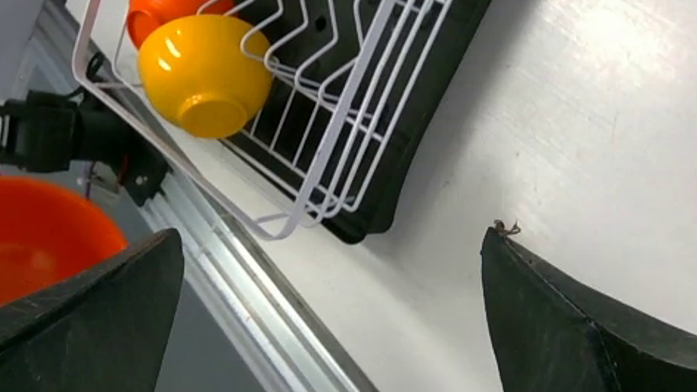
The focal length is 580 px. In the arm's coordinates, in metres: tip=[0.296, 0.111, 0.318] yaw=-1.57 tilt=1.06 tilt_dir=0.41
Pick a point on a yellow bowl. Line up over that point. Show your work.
Yellow bowl: at (207, 87)
Going straight down, the gripper lands at: (609, 219)
Offset right in the image ≈ -0.253 m
Offset up in the image ≈ 0.099 m
Image right, in the arm's axes = (cos(yaw), sin(yaw)) = (cos(-1.57), sin(-1.57)) = (0.001, -1.000)
Image up, in the arm's axes = (-sin(yaw), cos(yaw)) = (1.000, 0.001)
Move = offset right × image right + offset up × image up = -0.253 × (0.001, -1.000) + 0.099 × (1.000, 0.001) = (0.099, 0.253) m
New position = tip + move = (0.296, 0.111) + (0.099, 0.253) = (0.395, 0.364) m
Length of the move = √(0.099² + 0.253²) = 0.272 m
Already lined up (within 0.02 m)? 0.272 ≥ 0.02, so no
